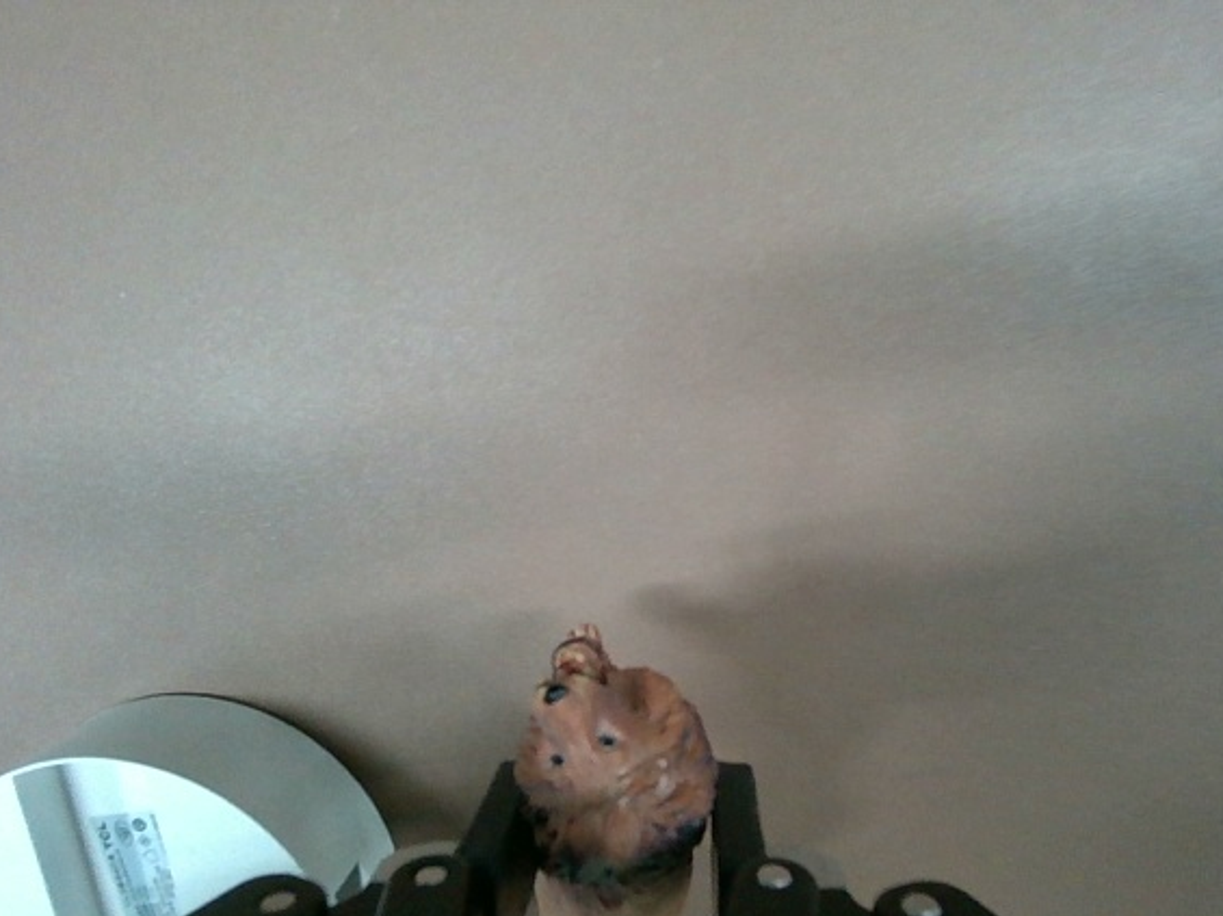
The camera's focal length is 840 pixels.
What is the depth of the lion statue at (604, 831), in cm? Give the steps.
Real span ≈ 2.7 cm
Endpoints: (535, 831), (704, 831)
Span in pixels = 704 - 535 = 169 px
Distance = focal length * real span / span in pixels = 840 * 2.7 / 169 = 13.4 cm
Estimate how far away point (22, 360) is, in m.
0.218
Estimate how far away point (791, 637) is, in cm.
22.1
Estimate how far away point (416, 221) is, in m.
0.203
